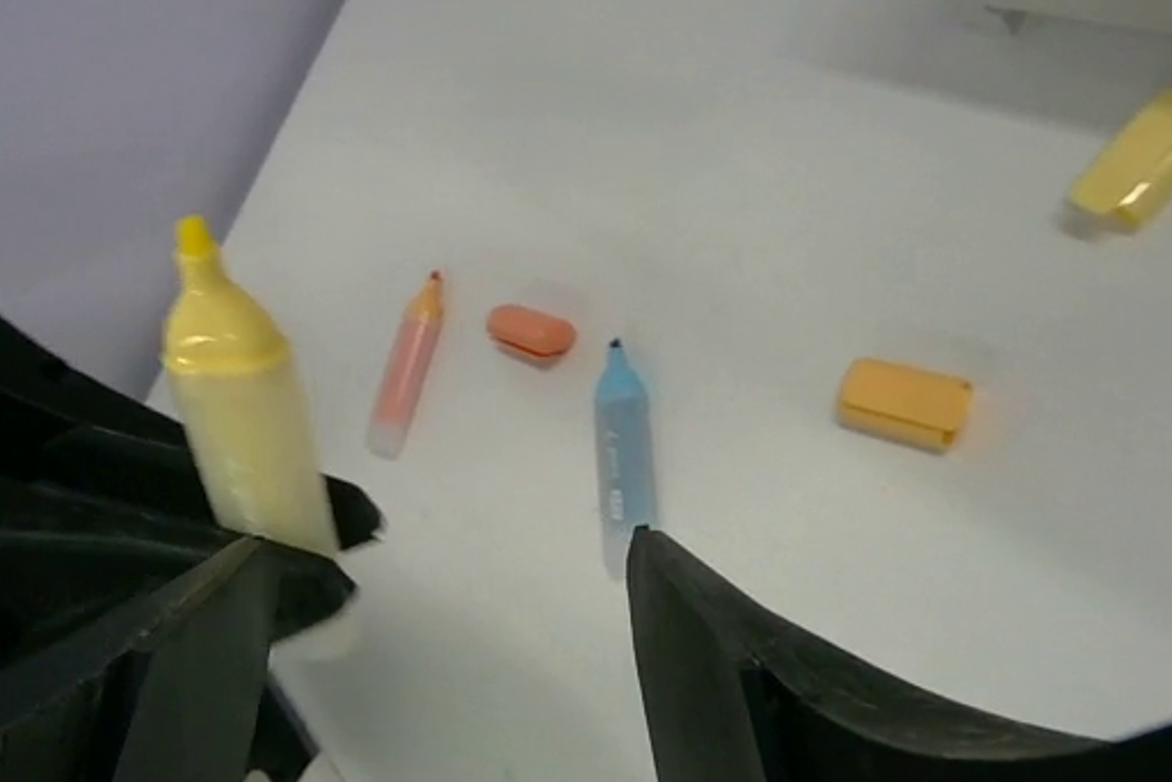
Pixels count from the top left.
[request] Which one is more in the foreground, the yellow marker at column 227, row 355 or the yellow stub at column 892, row 401? Answer in JSON.
[reply] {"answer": "yellow marker"}
[request] Quick check: width of the yellow stub at column 892, row 401 in cm? Answer in JSON.
[reply] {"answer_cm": 2.5}
[request] Between the yellow stub at column 892, row 401 and the yellow marker at column 227, row 355, how far is it in cm? Answer in JSON.
[reply] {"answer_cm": 22.8}
[request] Looking at the picture, what's the actual width of the yellow marker at column 227, row 355 in cm? Answer in JSON.
[reply] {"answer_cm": 2.3}
[request] Can you estimate how long the yellow marker at column 227, row 355 is in cm? Answer in JSON.
[reply] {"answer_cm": 6.5}
[request] The yellow stub at column 892, row 401: how long in cm? Answer in JSON.
[reply] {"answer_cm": 4.0}
